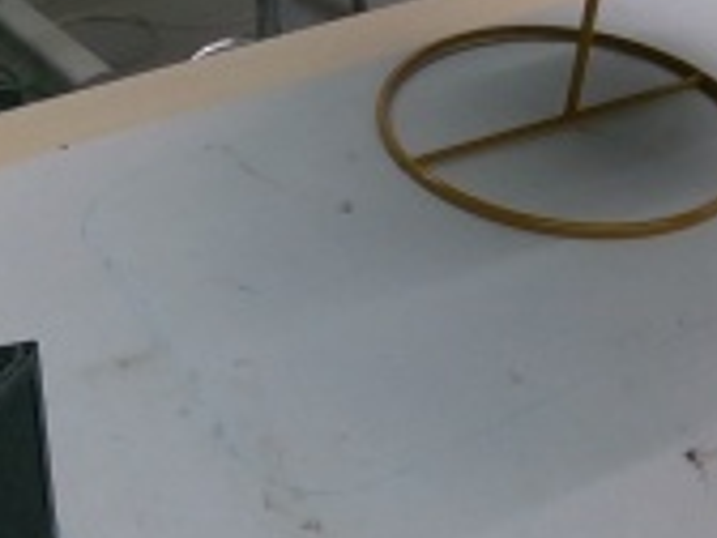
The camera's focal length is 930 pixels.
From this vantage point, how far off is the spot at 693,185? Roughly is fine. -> 0.38 m
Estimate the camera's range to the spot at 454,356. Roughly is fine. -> 0.30 m
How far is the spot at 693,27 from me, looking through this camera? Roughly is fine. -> 0.48 m
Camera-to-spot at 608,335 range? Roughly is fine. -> 0.31 m
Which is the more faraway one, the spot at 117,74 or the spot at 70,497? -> The spot at 117,74
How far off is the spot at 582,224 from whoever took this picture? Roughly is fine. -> 0.35 m
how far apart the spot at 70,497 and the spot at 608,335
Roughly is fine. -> 0.18 m
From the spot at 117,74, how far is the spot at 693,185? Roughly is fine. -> 1.47 m
